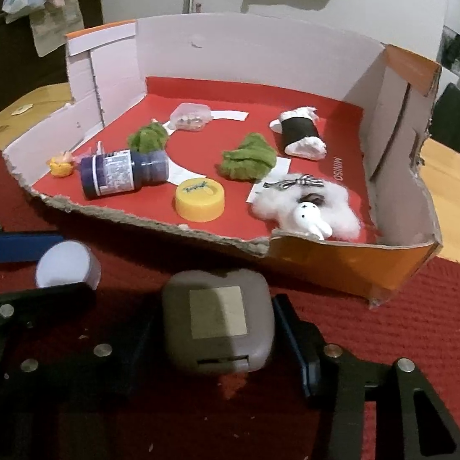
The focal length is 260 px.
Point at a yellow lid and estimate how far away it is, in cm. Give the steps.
Location: (200, 198)
Edges: (175, 199), (224, 199)
Apparent span = 224 - 175 = 49 px
Physical span ≈ 2.7 cm
Distance = focal length · physical span / apparent span = 260 · 2.7 / 49 = 14.3 cm
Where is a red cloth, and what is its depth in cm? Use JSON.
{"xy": [230, 442], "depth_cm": 8.1}
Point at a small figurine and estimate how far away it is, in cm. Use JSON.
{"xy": [60, 164], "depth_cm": 17.3}
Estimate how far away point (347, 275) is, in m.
0.100
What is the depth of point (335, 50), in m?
0.175
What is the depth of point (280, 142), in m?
0.200
